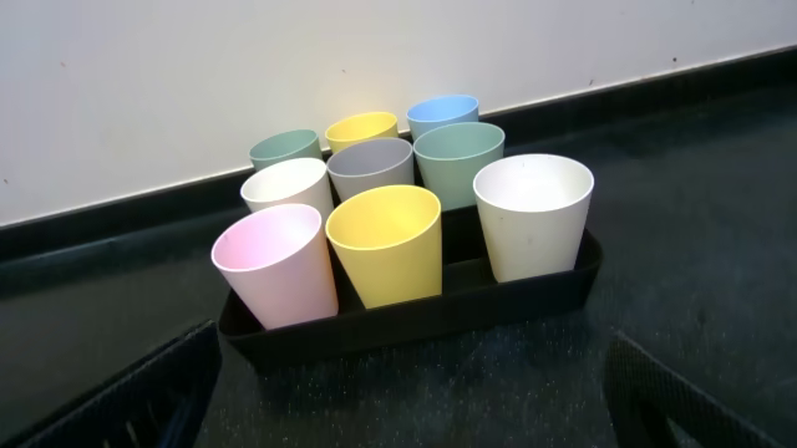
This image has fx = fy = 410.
(1) will need to grip the pink cup, how wide is it
Round it.
Solution: Close to 7 centimeters.
(2) Give me the depth of the pink cup. Round it.
Solution: Around 25 centimeters.
